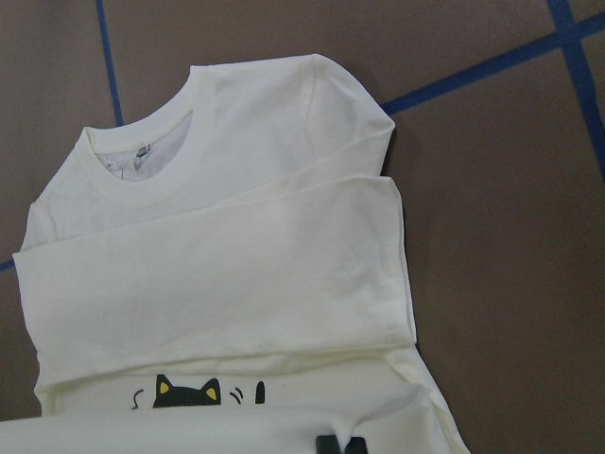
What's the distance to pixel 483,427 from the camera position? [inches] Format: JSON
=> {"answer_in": 11.0}
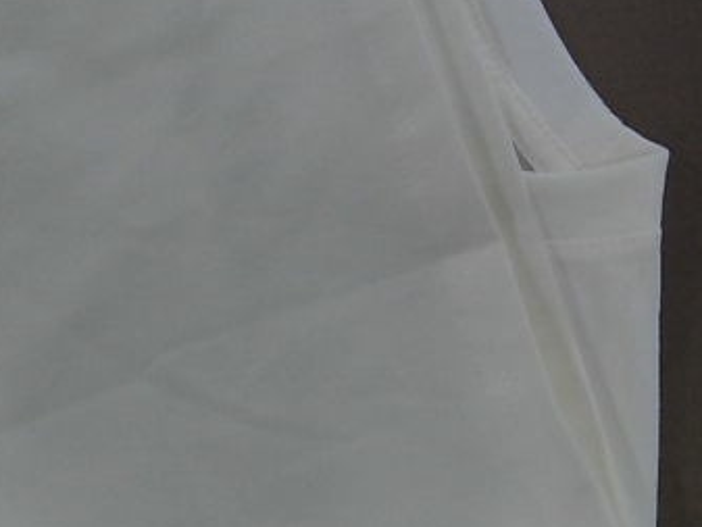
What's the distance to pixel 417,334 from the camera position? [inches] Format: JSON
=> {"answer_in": 10.8}
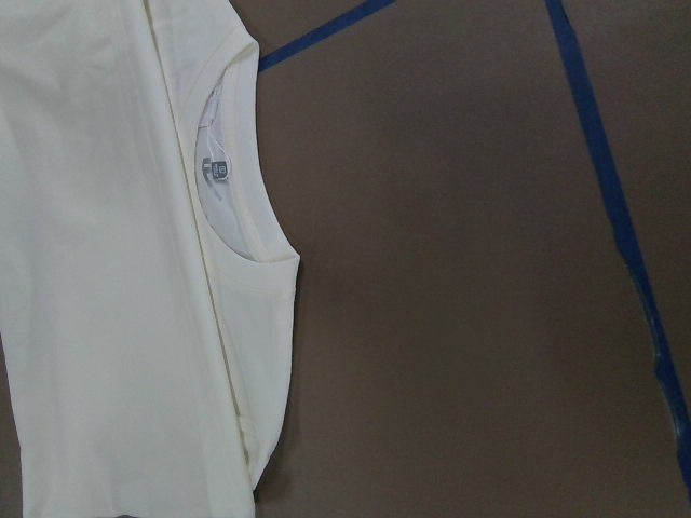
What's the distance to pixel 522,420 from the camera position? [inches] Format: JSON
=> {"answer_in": 10.8}
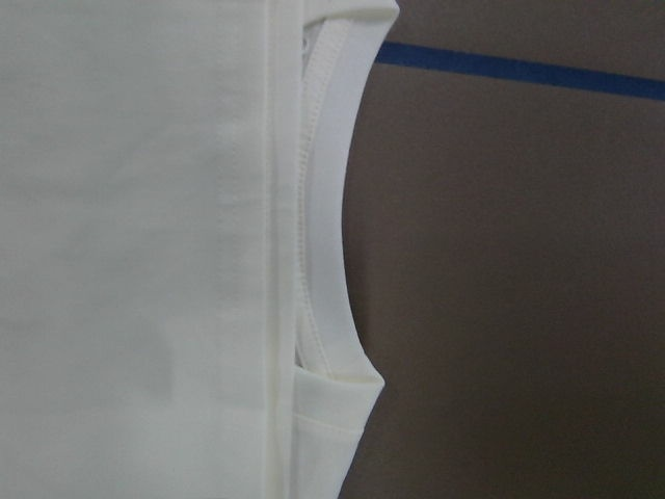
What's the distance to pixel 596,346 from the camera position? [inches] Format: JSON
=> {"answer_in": 9.7}
